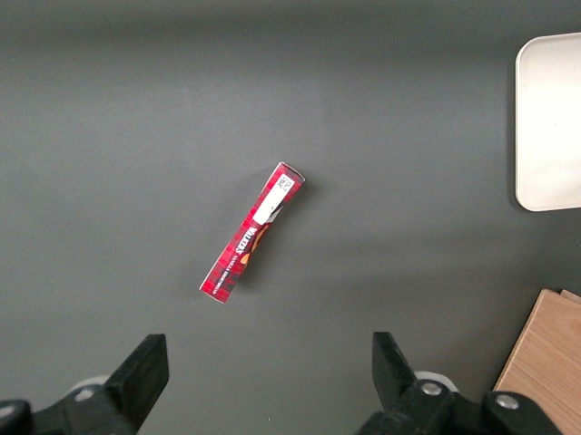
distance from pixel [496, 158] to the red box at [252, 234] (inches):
15.9
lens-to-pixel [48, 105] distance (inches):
21.4
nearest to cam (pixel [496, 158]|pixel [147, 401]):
pixel [147, 401]
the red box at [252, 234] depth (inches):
19.7
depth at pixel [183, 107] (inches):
21.4
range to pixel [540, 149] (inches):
21.9
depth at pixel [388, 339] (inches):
5.1
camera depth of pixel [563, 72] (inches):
21.2
